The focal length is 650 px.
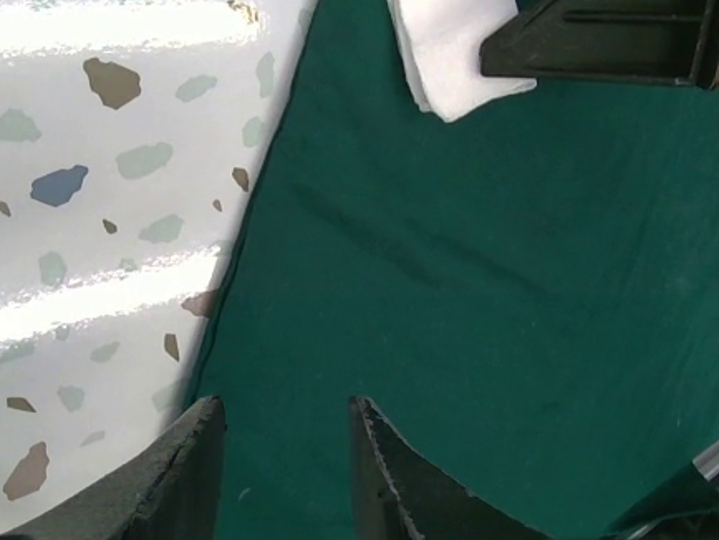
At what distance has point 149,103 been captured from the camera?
22.1cm

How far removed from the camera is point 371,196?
0.289 meters

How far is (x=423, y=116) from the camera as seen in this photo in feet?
0.977

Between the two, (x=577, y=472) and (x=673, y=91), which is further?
(x=577, y=472)

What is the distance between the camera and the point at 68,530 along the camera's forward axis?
0.073m

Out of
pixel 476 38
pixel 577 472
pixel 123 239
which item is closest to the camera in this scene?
pixel 123 239

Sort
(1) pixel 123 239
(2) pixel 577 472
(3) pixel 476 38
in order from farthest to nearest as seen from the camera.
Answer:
(2) pixel 577 472
(3) pixel 476 38
(1) pixel 123 239

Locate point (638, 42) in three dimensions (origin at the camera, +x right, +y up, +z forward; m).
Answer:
(0.108, 0.088, 0.260)

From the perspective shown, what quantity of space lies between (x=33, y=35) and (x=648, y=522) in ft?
1.978

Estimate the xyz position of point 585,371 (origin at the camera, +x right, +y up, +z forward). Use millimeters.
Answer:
(153, -70, 446)

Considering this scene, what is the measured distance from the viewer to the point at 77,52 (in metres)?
0.203

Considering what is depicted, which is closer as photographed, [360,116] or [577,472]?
[360,116]

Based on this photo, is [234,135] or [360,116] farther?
[360,116]

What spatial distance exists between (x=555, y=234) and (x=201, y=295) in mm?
224

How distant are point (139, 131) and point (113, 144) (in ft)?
0.035

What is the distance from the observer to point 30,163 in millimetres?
201

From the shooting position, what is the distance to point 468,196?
32.9cm

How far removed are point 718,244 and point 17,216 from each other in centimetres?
51.5

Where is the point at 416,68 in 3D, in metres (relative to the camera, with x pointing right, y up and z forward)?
(0.024, 0.084, 0.276)

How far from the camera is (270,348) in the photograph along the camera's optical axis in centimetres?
27.2

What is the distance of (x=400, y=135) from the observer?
0.291 m

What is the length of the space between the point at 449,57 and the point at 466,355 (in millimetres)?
161

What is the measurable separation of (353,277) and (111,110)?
127 mm
